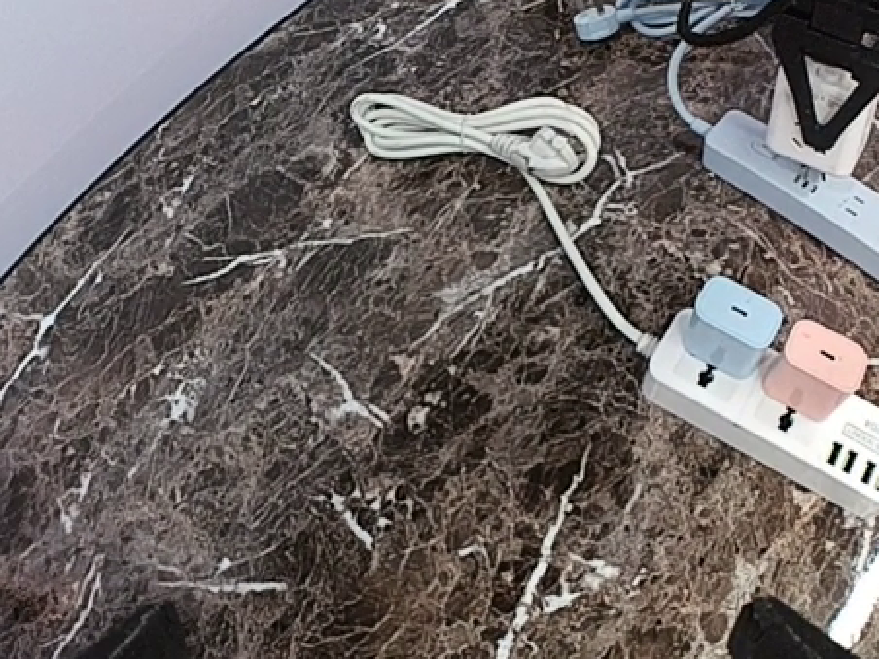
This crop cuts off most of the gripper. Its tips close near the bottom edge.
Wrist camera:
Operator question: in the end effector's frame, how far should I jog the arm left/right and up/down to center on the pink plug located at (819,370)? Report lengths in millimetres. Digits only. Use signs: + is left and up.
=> -169, -58
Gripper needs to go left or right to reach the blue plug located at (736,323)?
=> right
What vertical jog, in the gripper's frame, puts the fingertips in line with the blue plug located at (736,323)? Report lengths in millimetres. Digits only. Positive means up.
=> -46
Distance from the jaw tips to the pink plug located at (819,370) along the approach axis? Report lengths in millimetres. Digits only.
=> 179
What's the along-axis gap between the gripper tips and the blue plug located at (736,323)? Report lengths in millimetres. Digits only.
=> 206
